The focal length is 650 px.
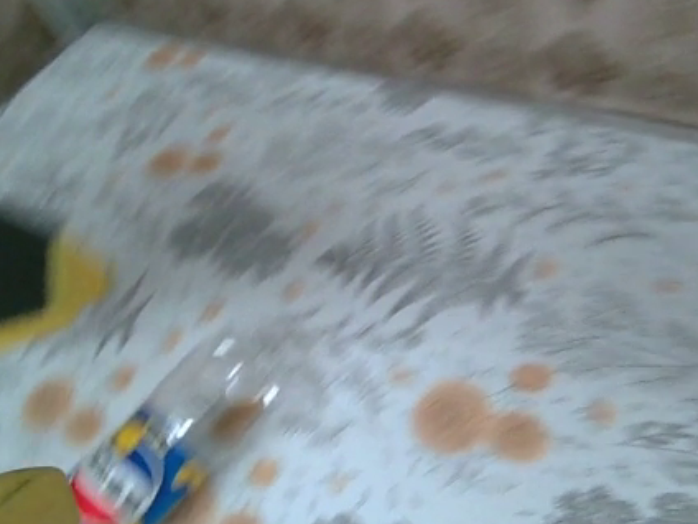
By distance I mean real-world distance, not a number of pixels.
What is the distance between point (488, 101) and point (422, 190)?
0.364ft

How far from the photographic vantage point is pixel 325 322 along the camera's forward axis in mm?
456

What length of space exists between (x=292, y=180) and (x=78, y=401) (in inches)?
9.30

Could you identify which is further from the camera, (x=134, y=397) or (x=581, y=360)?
(x=134, y=397)

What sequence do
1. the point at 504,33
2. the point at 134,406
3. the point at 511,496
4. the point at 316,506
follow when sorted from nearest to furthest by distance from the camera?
the point at 511,496
the point at 316,506
the point at 134,406
the point at 504,33

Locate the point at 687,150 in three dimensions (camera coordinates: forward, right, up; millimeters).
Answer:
(462, 253, 83)

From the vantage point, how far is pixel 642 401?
14.38 inches

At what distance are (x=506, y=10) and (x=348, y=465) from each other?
0.369m

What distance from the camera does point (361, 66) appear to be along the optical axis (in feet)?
2.091

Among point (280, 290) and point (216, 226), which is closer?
point (280, 290)

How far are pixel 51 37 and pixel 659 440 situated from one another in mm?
828

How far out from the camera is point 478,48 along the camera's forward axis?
55.4 cm

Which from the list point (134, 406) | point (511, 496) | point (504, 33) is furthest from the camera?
point (504, 33)

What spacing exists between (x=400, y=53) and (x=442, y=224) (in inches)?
8.49

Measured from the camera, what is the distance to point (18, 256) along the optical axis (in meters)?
0.271

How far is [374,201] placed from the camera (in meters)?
0.512

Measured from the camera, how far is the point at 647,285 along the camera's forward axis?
0.407 m

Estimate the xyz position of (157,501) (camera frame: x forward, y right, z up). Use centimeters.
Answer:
(36.4, -10.6, -13.2)

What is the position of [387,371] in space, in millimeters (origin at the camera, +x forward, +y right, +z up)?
(421, 26, -71)

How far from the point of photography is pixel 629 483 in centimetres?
34.1

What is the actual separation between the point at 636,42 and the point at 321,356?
0.330 meters

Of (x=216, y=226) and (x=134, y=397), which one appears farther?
(x=216, y=226)

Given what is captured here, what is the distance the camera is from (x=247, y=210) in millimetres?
542
